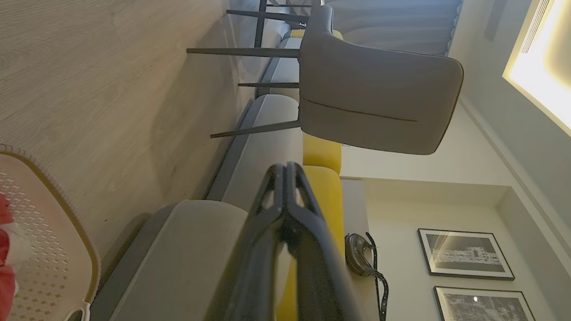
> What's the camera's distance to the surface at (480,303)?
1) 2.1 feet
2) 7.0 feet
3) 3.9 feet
2) 7.0 feet
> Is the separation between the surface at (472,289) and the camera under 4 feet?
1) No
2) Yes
1) No
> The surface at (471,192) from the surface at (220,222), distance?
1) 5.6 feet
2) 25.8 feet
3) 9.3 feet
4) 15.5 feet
3) 9.3 feet
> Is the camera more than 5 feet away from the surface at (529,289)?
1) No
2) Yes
2) Yes
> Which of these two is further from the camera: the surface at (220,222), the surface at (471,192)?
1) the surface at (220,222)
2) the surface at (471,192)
2) the surface at (471,192)
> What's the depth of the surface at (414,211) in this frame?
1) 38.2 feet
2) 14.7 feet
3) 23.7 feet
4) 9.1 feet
4) 9.1 feet
